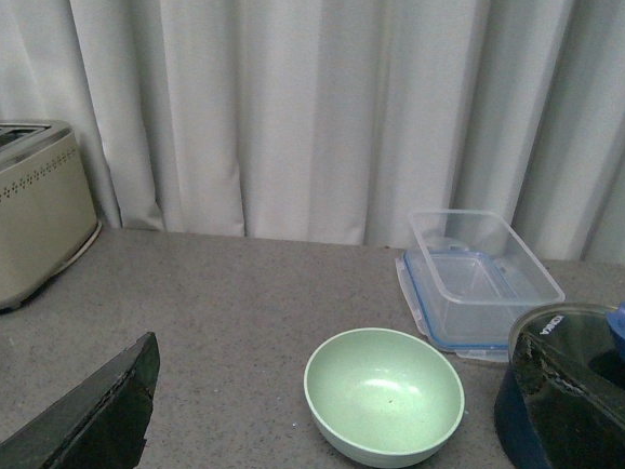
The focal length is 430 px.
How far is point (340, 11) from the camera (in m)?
0.521
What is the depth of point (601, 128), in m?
0.556
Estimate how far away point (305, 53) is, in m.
0.549
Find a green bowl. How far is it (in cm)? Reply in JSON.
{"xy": [384, 394], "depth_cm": 41.7}
